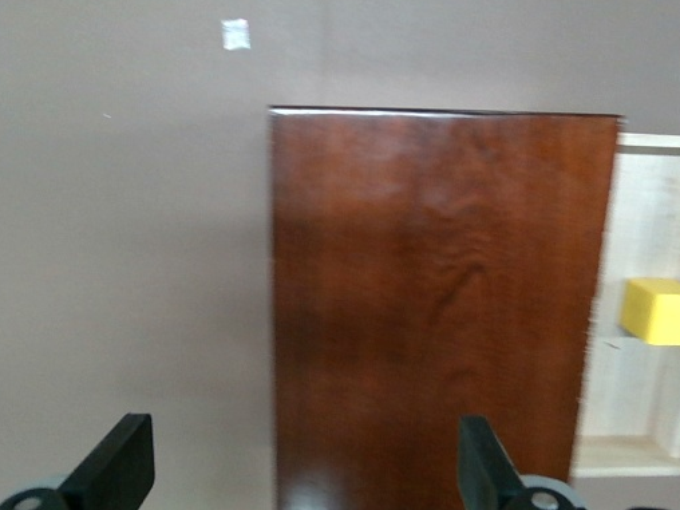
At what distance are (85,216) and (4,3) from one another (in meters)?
0.234

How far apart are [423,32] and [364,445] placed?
41.7cm

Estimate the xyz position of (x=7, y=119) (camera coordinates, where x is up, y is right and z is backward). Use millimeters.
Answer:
(148, -363, -557)

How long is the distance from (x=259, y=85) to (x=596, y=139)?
0.345 meters

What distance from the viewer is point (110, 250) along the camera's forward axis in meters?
0.598

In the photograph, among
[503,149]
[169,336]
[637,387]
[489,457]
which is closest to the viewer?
[489,457]

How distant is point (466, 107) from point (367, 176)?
250 mm

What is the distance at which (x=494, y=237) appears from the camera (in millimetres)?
390

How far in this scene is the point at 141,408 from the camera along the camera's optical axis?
0.649m

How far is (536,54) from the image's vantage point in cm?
55.6

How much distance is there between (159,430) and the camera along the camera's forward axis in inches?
25.87

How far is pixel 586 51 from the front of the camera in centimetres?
55.7

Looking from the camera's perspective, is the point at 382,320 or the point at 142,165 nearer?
the point at 382,320

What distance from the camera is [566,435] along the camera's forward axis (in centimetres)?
43.7

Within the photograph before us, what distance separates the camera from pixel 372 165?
374 mm

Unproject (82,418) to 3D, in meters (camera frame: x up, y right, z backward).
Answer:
(-0.204, -0.322, -0.650)

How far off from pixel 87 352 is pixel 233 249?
22.2 centimetres

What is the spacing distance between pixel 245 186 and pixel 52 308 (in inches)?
10.81

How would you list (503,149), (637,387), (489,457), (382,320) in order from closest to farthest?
(489,457) → (503,149) → (382,320) → (637,387)

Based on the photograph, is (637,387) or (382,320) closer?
(382,320)

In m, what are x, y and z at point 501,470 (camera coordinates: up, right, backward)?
(-0.049, 0.037, -0.120)

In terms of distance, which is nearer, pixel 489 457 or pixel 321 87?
pixel 489 457

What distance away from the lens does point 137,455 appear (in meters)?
0.141
